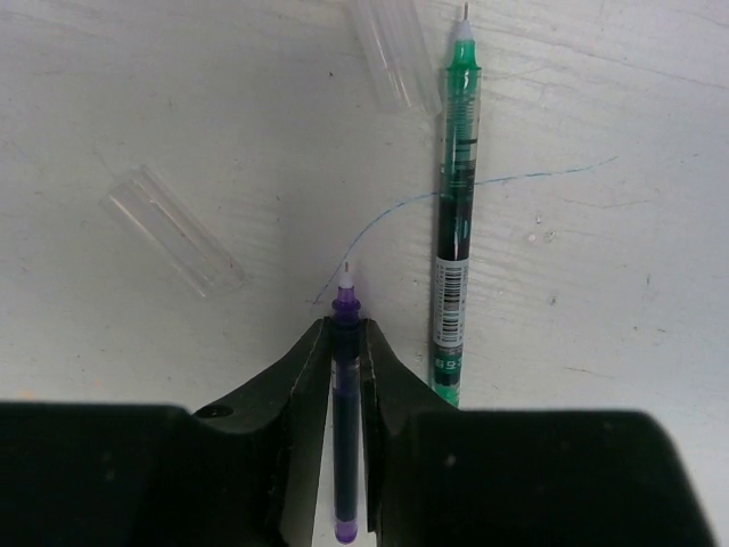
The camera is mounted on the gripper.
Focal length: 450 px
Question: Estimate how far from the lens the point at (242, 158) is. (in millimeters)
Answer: It's roughly 126mm from the lens.

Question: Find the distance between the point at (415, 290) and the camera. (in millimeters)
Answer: 144mm from the camera.

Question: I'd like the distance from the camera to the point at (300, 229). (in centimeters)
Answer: Its depth is about 13.5cm.

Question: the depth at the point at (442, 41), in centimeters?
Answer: The depth is 11.4cm.

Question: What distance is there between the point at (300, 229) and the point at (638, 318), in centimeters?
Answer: About 11.6cm, straight-line.

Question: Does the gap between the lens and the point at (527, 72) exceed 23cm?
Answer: No

